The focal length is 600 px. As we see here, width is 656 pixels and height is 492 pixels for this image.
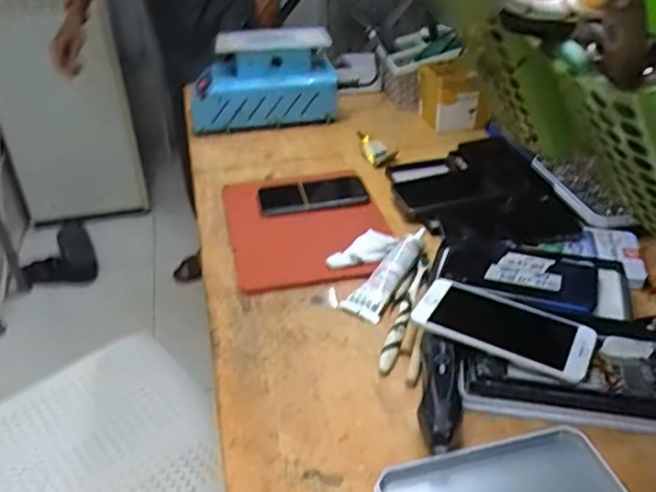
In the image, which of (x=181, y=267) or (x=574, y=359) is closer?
(x=574, y=359)

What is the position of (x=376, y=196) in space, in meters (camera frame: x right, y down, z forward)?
(0.067, -0.067, 0.818)

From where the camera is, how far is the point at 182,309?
1.41 meters

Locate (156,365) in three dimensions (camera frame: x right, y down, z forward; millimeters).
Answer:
(-265, 185, 923)

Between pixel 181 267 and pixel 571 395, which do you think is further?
pixel 181 267

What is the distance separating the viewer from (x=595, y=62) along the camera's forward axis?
0.24 metres

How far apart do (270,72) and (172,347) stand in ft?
2.30

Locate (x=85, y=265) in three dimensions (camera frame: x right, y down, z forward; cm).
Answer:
(-68.3, 5.6, 168.2)

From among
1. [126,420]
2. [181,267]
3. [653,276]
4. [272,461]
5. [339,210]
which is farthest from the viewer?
[181,267]

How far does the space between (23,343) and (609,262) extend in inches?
60.50

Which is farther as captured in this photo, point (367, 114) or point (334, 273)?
point (367, 114)

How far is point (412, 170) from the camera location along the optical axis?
0.84 meters

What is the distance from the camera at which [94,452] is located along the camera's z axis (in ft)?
2.76

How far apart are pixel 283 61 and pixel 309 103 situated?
0.282ft

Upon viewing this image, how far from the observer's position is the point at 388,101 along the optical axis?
1.05 meters

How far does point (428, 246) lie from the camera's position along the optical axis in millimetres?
687

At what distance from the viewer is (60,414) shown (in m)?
0.87

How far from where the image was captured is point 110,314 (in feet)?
5.55

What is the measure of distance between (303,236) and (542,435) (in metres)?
0.35

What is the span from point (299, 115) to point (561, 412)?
0.63 metres

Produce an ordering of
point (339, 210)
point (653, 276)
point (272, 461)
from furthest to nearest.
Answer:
point (339, 210)
point (653, 276)
point (272, 461)

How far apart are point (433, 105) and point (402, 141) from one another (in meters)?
0.09

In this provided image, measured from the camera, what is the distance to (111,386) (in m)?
0.91
